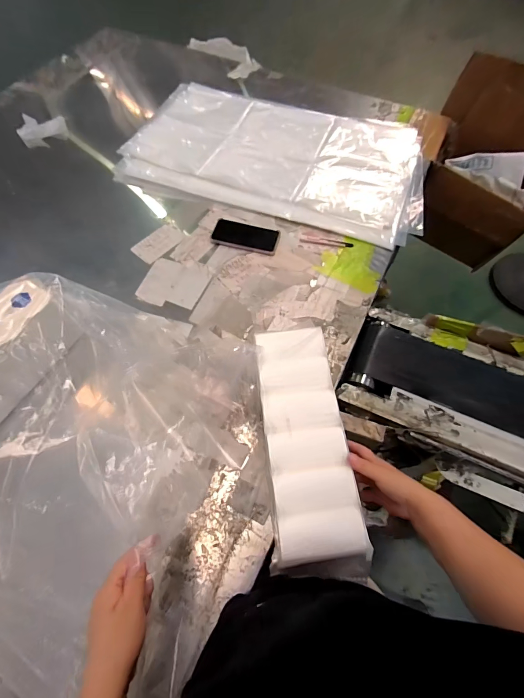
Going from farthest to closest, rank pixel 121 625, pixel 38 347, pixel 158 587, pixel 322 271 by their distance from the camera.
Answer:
pixel 322 271 > pixel 38 347 > pixel 158 587 > pixel 121 625

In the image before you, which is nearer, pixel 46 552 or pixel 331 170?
pixel 46 552

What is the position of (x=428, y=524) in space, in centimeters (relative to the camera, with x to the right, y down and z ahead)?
(22.6, 23.8, 45.7)

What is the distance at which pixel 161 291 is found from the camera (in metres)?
0.78

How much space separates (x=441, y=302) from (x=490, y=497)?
1.49 meters

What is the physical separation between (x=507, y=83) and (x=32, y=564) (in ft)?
5.18

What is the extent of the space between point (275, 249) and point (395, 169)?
1.478 ft

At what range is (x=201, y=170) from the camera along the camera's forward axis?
0.94 m

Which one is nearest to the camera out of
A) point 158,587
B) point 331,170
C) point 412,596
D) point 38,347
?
point 158,587

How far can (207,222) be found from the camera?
86.8 cm

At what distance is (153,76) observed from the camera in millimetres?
1248

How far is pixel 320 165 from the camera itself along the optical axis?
0.96 meters

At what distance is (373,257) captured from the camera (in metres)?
0.81

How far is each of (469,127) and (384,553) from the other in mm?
1437

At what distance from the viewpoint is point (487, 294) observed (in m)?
1.70

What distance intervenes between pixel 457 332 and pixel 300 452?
449 millimetres

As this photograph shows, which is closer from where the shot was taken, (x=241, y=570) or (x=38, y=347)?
(x=241, y=570)

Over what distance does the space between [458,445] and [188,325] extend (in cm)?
58.2

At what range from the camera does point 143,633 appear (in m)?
0.35

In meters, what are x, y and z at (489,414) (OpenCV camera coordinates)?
(0.445, 0.129, 0.662)

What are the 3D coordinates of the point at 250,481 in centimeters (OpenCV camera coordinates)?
(-2.0, 23.3, 59.3)

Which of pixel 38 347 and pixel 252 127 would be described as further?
pixel 252 127

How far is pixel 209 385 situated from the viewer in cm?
67.2
